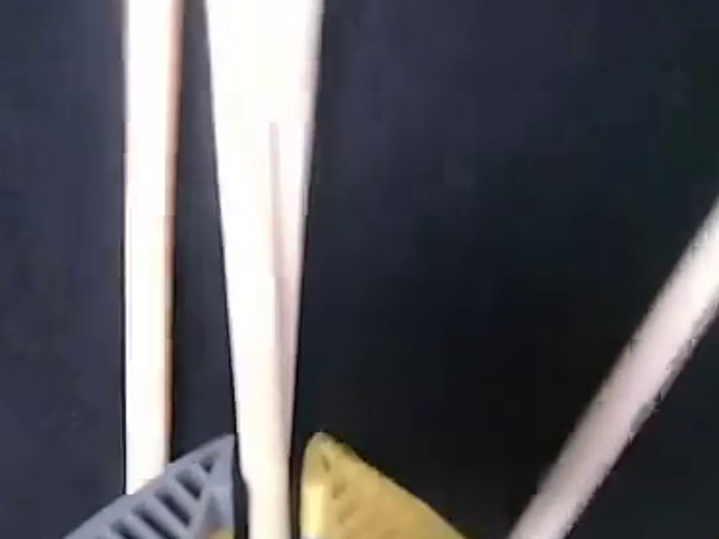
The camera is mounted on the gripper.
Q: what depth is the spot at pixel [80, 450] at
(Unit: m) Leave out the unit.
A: 0.110
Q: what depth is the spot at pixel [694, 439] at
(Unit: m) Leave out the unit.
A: 0.117
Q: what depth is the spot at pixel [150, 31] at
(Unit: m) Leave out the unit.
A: 0.094
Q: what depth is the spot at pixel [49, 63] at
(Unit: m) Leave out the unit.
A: 0.094
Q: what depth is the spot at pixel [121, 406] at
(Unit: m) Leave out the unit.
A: 0.109
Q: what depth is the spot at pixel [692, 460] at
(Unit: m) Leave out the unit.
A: 0.118
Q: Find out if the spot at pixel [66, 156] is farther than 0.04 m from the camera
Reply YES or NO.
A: YES
